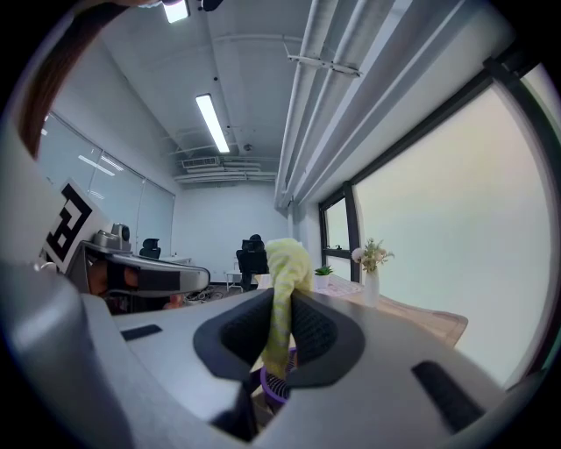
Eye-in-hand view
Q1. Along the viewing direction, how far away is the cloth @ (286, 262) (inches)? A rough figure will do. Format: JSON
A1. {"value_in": 4}

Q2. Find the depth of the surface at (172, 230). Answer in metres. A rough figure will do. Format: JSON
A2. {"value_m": 3.02}

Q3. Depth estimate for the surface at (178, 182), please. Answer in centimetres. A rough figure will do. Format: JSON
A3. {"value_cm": 314}

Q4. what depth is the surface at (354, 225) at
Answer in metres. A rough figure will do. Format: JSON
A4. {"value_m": 1.45}

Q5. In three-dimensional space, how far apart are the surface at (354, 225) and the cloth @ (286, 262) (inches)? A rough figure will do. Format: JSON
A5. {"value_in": 62}

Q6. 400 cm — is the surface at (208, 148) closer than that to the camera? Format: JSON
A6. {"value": true}

